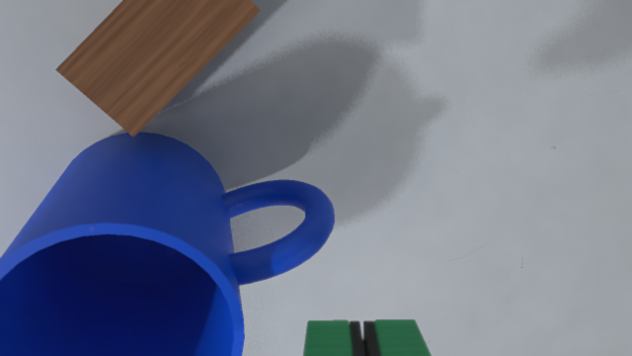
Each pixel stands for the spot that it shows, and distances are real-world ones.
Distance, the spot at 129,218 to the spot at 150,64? ~2.7 in
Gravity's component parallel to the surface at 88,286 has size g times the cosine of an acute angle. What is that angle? ~0°
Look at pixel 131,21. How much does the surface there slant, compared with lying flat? ~0°
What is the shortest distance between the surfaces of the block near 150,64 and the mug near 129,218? ~0.2 in
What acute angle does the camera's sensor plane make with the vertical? ~67°
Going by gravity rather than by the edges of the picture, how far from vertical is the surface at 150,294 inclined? ~0°
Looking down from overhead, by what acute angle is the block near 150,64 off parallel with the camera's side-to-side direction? ~42°
